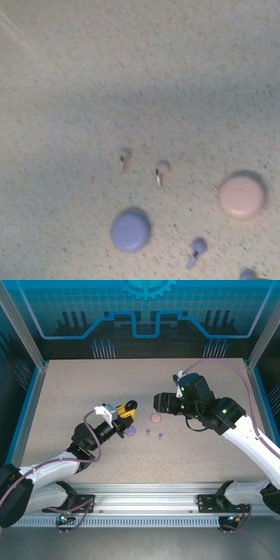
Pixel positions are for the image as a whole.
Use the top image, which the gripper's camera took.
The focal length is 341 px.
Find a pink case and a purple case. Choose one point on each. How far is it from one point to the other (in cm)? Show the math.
Pink case: pixel (242, 194), depth ≈ 36.7 cm
Purple case: pixel (130, 230), depth ≈ 40.9 cm
Offset in the image plane ≈ 12.8 cm
Depth offset = 40.9 - 36.7 = 4.2 cm
Distance = sqrt(offset in the image plane^2 + depth offset^2) = sqrt(12.8^2 + 4.2^2) = 13.5 cm
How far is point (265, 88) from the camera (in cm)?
41.7
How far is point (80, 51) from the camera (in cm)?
57.7
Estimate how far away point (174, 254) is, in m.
0.396
